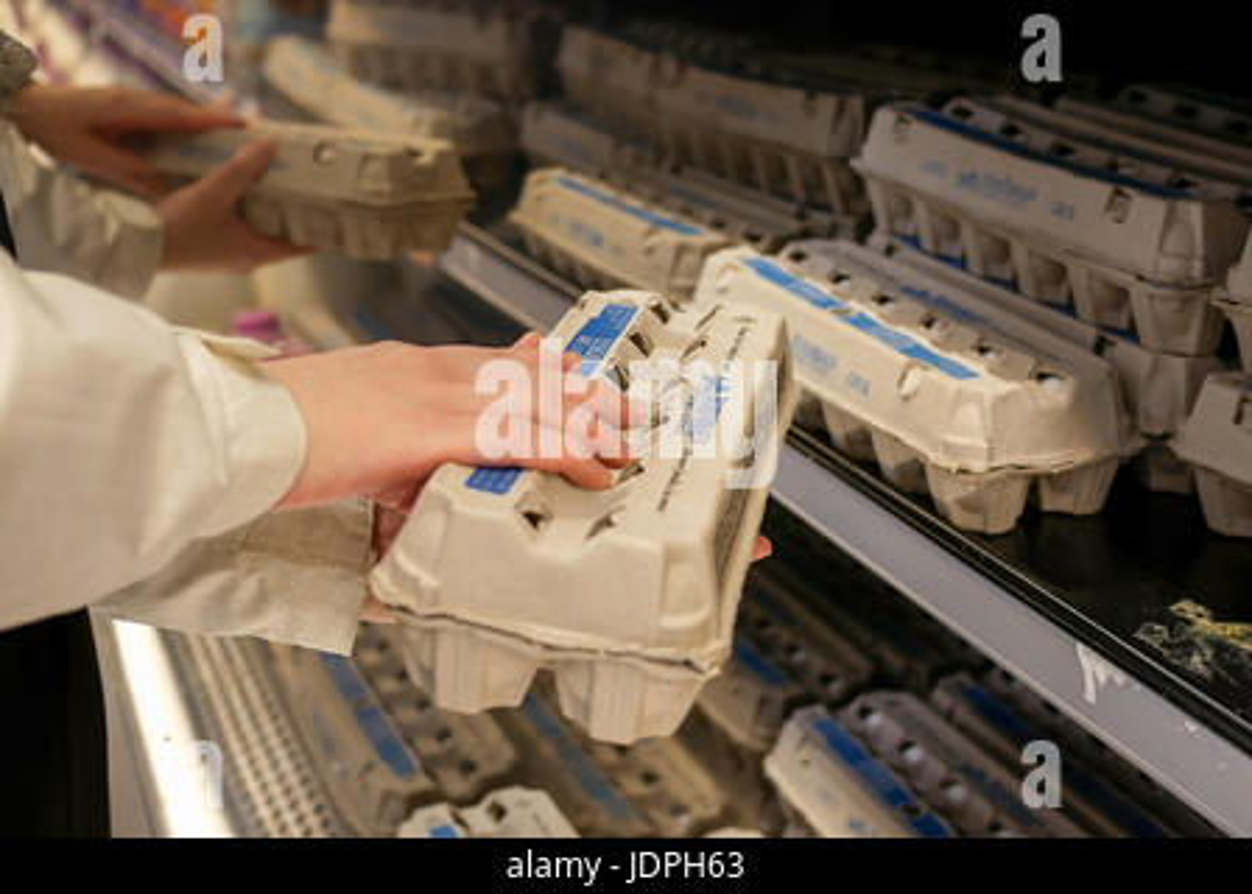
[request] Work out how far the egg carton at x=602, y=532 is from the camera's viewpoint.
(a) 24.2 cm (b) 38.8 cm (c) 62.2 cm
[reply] c
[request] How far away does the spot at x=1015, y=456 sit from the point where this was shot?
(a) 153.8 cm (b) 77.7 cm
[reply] b
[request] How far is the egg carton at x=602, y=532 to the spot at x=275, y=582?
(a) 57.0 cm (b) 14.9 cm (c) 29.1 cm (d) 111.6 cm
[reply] b
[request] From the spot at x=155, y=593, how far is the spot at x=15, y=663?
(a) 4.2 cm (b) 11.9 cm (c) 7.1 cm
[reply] c
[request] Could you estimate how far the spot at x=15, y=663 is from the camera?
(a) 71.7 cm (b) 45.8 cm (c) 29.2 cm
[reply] a
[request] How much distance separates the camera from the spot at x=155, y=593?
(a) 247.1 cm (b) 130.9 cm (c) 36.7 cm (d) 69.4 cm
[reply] d
